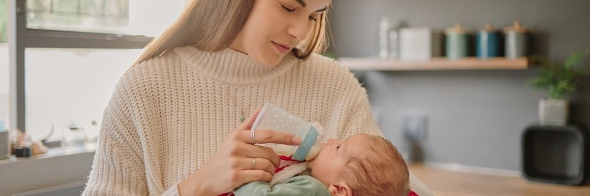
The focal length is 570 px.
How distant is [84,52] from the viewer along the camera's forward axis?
286 cm

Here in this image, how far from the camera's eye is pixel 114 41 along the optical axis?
9.54 feet

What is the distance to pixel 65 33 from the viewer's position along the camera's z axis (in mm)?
2715

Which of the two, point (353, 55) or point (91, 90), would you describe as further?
point (353, 55)

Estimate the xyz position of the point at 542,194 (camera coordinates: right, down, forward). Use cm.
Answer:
(123, 48, 285)

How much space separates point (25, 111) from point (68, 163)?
312 millimetres

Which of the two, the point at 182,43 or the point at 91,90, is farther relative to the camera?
the point at 91,90

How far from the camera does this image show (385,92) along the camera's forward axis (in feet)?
12.3

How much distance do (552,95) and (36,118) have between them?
2.63 m

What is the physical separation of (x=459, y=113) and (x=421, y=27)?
0.59 meters

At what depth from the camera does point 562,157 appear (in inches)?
126

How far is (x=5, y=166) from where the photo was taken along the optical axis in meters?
2.25

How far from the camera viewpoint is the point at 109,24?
2951 mm

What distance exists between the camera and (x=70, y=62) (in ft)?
9.20

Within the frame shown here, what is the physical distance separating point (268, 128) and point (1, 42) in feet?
6.07

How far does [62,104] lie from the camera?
280 cm

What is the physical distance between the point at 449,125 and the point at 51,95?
2.28 m

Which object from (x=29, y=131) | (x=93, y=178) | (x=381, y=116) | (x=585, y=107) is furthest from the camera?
(x=381, y=116)

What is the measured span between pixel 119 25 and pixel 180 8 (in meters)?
0.45

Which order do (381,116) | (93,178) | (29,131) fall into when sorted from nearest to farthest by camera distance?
(93,178) → (29,131) → (381,116)

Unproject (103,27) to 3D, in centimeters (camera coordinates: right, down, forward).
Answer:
(-98, -36, 292)

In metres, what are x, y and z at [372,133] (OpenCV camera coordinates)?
(0.19, 0.09, 1.36)

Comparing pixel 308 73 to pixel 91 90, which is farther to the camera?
pixel 91 90
